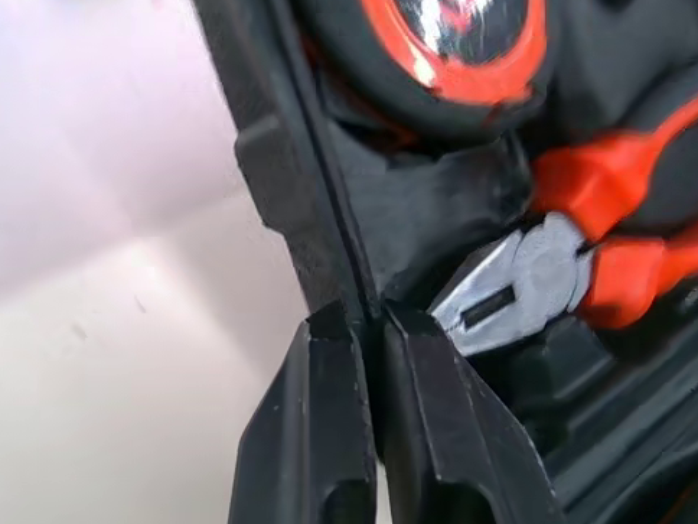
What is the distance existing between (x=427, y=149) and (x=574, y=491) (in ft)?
0.24

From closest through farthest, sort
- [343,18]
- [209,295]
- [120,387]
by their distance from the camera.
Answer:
[343,18] → [120,387] → [209,295]

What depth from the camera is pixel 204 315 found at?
0.552 ft

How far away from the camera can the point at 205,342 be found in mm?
160

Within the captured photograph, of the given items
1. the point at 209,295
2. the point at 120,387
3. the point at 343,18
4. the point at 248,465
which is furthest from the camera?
the point at 209,295

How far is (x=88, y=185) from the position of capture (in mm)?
213

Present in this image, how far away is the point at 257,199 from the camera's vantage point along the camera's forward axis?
0.10 m

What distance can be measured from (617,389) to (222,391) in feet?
0.31

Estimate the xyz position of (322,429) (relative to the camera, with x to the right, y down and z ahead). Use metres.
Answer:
(-0.003, 0.019, 0.065)

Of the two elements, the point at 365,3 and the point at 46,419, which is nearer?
the point at 365,3

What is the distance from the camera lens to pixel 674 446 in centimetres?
12.7

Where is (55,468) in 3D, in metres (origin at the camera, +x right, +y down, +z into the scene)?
(-0.070, 0.049, 0.129)

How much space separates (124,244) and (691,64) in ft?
0.56

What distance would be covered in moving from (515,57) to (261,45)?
0.05 metres

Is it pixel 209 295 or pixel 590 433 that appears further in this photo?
pixel 209 295

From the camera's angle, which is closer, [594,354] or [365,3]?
[365,3]

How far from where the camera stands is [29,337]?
0.514 ft

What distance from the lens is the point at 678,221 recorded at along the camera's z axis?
0.477 feet

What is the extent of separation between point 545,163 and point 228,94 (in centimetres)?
7.2

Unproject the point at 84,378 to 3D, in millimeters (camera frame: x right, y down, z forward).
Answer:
(-71, 31, 147)

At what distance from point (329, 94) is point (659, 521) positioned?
0.11 metres

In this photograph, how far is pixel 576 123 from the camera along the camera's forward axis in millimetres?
130

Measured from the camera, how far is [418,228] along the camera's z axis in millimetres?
109
